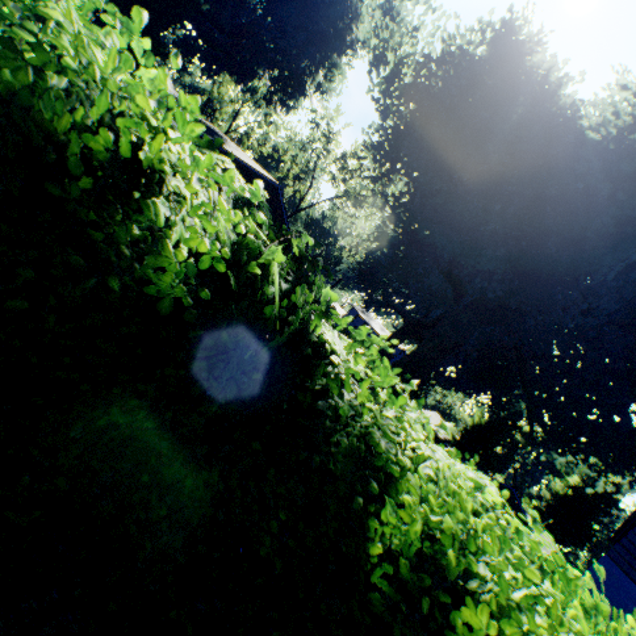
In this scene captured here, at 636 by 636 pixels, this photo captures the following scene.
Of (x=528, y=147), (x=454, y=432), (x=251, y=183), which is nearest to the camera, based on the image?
(x=528, y=147)

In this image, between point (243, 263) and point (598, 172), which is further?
point (598, 172)

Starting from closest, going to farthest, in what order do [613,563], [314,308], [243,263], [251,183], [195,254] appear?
[195,254] < [243,263] < [314,308] < [613,563] < [251,183]

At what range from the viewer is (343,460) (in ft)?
6.64

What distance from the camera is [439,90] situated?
65.1 ft

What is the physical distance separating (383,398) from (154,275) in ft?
4.58

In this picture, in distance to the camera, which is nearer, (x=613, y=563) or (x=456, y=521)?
(x=456, y=521)

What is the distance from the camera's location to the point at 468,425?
198 feet

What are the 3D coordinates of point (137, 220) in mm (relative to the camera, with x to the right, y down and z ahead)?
(-633, -346, 1432)

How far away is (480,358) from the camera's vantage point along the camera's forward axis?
28.4 m

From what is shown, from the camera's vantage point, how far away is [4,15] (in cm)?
91

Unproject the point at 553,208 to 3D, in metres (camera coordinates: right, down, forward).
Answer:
(9.08, -4.28, 16.16)

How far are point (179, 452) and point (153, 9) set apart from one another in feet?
122

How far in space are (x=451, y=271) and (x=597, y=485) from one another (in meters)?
15.7

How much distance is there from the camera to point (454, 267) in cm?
2437

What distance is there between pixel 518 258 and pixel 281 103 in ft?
92.4

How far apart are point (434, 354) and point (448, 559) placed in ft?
76.8

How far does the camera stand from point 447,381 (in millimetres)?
57521

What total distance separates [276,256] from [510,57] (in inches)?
762

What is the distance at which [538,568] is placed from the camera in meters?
1.71

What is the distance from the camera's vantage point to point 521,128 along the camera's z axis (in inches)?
646

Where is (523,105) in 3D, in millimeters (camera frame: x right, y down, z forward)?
(8061, -8361, 16066)

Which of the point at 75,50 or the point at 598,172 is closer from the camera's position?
the point at 75,50
